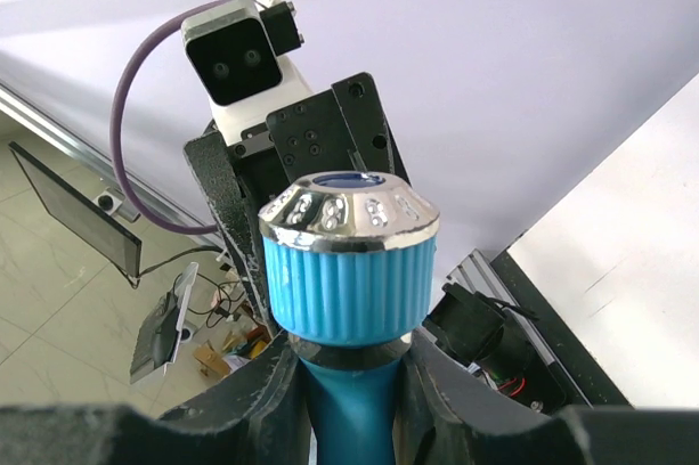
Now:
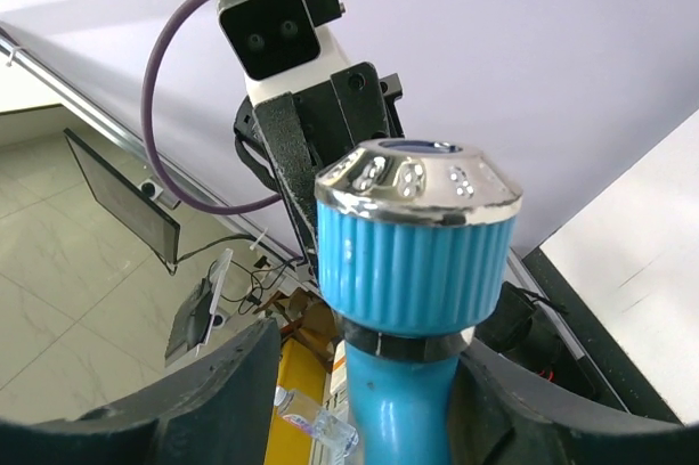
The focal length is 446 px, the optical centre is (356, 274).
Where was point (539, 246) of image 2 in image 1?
[507, 250]
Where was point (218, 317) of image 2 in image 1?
[185, 331]
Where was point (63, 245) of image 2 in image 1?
[14, 254]
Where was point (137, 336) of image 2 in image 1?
[99, 347]
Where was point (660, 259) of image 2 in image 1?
[623, 264]
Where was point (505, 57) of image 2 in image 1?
[469, 65]
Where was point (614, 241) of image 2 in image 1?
[578, 245]
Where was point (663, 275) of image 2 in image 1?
[625, 280]
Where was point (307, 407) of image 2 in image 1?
hidden
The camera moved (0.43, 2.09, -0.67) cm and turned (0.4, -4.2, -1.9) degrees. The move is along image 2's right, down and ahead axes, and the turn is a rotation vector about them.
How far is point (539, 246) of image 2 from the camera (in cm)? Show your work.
Same point in image 1: (507, 250)
Lens distortion: small
Corrected for the turn = (507, 250) rotated by (-0.4, 4.2, 1.9) degrees = (545, 258)
Shift in y = 258 − 246 = 12 px
Pixels from centre = 258 − 274 = -16 px
Depth = (focal length × move down − pixels from centre × move ahead) ÷ shift = (446 × 2.09 − (-16) × (-0.67)) ÷ 12 = (932.14 − 10.72) ÷ 12 = 921.42 ÷ 12 = 76.8 cm
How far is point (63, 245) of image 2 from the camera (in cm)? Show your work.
Same point in image 1: (14, 254)
Lens distortion: small
Corrected for the turn = (14, 254) rotated by (-0.4, 4.2, 1.9) degrees = (64, 248)
Shift in y = 248 − 245 = 3 px, too small to triangulate
Depth ≈ 294.4 cm
